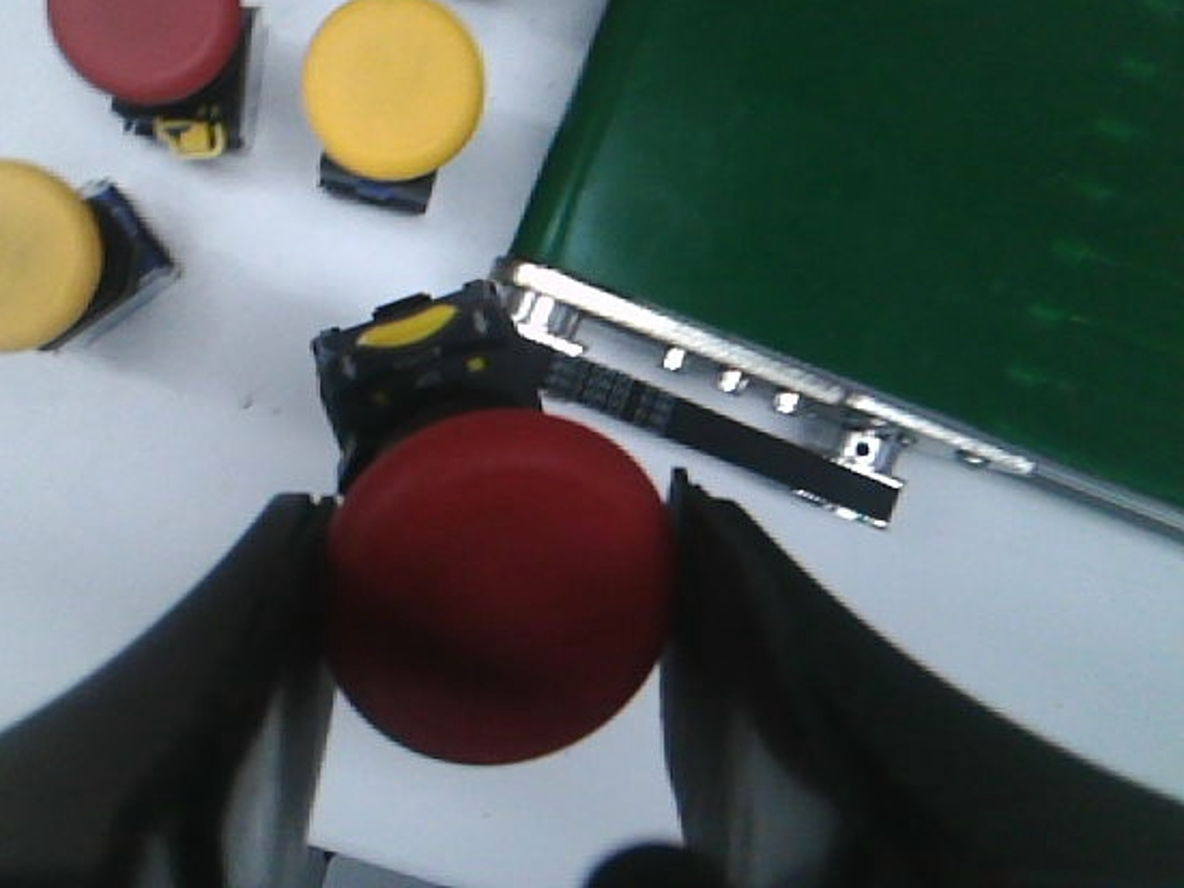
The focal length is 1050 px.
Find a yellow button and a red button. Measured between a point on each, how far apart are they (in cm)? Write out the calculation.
Yellow button: at (3, 254), depth ≈ 21.1 cm
Red button: at (145, 1), depth ≈ 21.3 cm
Offset across the image ≈ 5.8 cm
Depth offset = 21.3 - 21.1 = 0.2 cm
Distance = sqrt(offset across the image^2 + depth offset^2) = sqrt(5.8^2 + 0.2^2) = 5.8 cm
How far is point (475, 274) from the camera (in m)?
0.29
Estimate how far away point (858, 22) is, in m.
0.23
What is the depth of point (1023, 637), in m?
0.31
